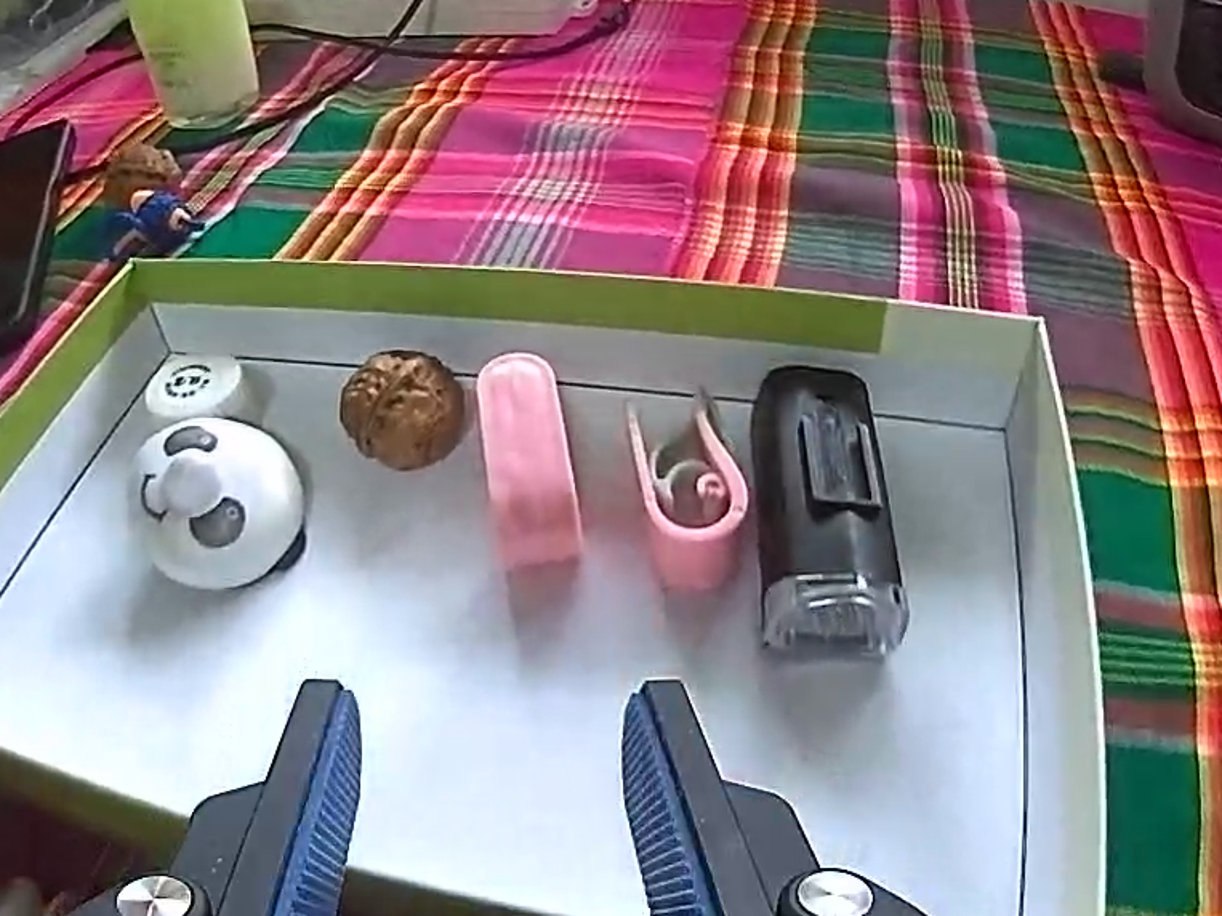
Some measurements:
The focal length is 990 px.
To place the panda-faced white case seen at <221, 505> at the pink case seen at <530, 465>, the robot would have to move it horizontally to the right in the image.
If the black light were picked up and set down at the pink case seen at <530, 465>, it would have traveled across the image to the left.
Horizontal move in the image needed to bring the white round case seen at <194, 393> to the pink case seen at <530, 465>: right.
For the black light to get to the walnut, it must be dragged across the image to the left.
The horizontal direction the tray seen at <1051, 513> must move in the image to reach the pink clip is left.
